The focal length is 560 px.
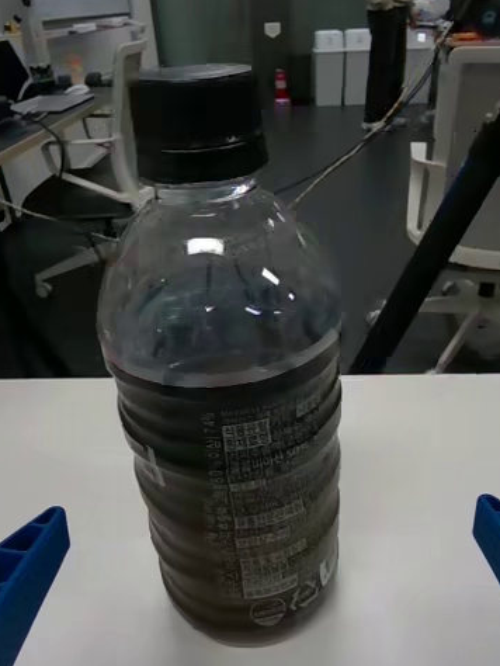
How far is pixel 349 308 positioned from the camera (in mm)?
2147

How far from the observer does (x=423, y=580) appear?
8.21 inches

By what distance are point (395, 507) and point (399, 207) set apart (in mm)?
3117

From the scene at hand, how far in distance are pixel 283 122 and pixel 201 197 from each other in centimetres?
552.4

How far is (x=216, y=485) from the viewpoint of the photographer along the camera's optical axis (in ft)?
0.483

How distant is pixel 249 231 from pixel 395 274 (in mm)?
2358

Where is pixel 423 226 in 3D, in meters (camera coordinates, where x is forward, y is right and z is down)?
(1.633, 0.515, -0.314)

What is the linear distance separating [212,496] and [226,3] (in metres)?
6.526

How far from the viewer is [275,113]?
582.4 centimetres

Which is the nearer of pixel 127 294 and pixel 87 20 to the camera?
pixel 127 294

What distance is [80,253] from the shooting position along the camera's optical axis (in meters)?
2.559

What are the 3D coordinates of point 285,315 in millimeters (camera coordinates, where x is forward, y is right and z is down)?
(131, 9, -4)

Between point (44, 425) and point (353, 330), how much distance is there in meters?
1.757

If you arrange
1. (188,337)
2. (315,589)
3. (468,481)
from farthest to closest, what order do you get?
(468,481) > (315,589) > (188,337)

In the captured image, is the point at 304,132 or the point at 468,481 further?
the point at 304,132

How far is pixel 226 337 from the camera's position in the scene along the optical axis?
0.419 ft

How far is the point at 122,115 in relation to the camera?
78.90 inches

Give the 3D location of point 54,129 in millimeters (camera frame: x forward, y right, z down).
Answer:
(1803, -623, -646)

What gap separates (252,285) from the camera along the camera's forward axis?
129 millimetres

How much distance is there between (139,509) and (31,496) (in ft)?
0.181

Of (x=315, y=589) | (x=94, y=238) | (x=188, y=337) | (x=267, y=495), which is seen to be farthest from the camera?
(x=94, y=238)

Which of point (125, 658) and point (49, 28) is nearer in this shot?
point (125, 658)

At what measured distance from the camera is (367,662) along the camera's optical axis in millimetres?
183
